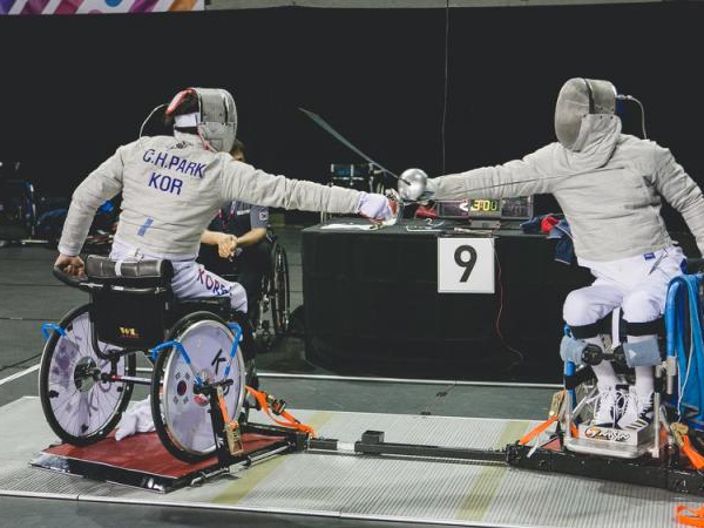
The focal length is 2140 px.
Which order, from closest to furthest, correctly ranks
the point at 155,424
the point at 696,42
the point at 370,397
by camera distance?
1. the point at 155,424
2. the point at 370,397
3. the point at 696,42

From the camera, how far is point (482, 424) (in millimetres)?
8976

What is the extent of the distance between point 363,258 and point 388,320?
1.11 feet

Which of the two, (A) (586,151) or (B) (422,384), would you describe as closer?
(A) (586,151)

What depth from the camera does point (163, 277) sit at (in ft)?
25.0

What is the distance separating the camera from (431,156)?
72.1ft

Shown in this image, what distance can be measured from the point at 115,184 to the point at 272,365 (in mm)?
3192

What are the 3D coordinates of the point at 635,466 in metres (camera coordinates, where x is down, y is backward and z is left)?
(0.70, -7.42, -0.99)

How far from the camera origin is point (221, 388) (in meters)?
7.90

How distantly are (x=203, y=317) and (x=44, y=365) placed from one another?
0.63 metres

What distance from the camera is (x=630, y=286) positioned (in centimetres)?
775

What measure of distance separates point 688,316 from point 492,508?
1060 mm

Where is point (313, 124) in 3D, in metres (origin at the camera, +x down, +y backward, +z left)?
(-1.47, -22.65, 0.40)

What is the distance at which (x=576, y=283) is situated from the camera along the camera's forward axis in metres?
10.1

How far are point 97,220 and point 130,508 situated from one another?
43.5 ft

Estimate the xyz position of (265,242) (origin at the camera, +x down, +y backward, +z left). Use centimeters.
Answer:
(-12, -1195, 48)

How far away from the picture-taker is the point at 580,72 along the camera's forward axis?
66.4 ft

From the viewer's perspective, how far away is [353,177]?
70.3 feet

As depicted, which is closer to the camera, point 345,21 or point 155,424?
point 155,424

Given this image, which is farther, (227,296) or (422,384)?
(422,384)

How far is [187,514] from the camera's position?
7.04 m

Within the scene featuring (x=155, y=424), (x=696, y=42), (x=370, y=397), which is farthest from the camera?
(x=696, y=42)

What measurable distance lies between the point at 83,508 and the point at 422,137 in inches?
590
